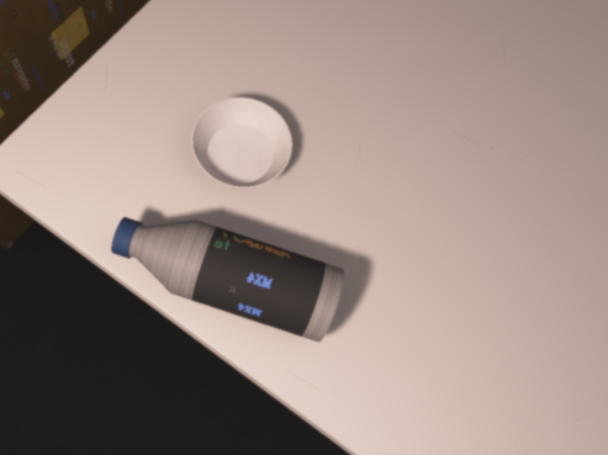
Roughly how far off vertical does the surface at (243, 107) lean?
31°
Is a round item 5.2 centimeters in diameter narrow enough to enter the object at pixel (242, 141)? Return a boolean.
True
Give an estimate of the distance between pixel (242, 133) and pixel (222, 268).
15.4 centimeters
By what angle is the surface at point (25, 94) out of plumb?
0°
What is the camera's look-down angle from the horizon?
68°
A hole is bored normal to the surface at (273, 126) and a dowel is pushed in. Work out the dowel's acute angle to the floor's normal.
58°
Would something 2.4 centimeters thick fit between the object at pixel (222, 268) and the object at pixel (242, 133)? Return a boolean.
True
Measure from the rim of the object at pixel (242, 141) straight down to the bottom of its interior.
2.1 centimeters
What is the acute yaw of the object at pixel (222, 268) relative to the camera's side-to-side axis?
16°
